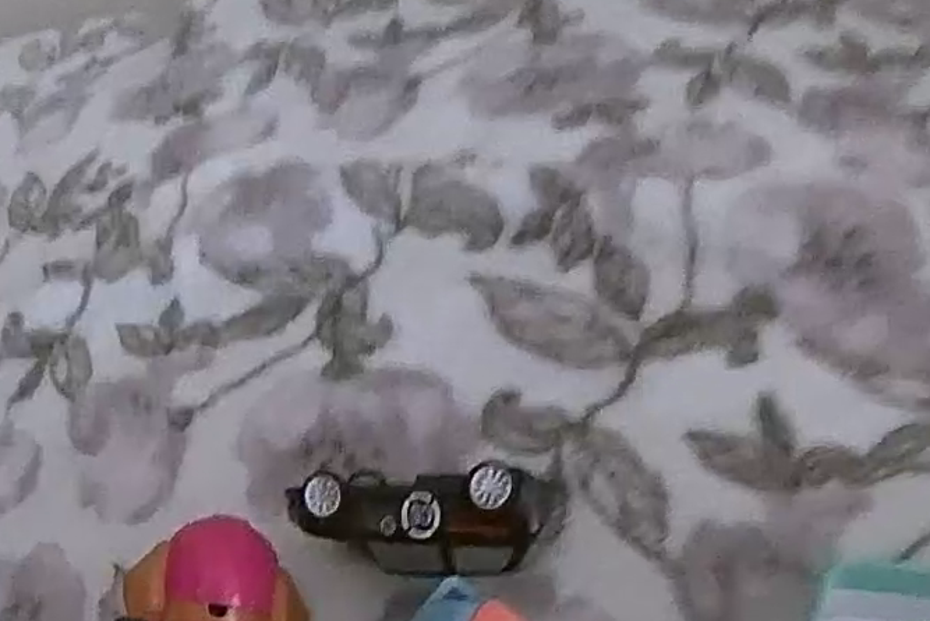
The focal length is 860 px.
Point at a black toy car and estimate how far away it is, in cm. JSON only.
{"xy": [474, 524], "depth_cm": 20.6}
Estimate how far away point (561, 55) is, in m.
0.353
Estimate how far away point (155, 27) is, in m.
0.460
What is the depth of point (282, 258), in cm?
31.0
